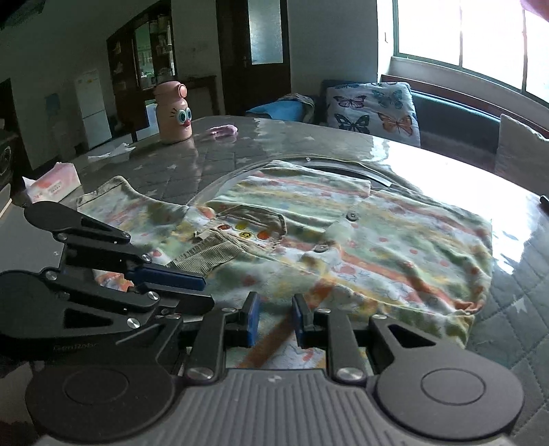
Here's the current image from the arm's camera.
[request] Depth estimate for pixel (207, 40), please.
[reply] It's 2.11 m away.
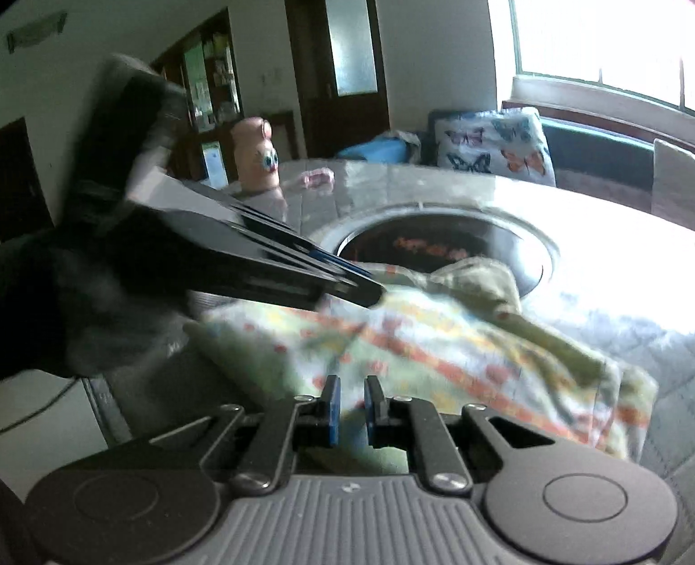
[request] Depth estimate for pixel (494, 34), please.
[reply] It's 1.46 m away.
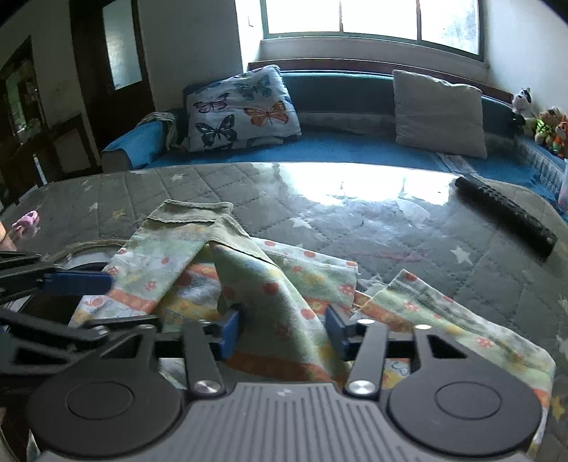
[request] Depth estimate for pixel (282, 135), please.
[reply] It's 1.32 m away.
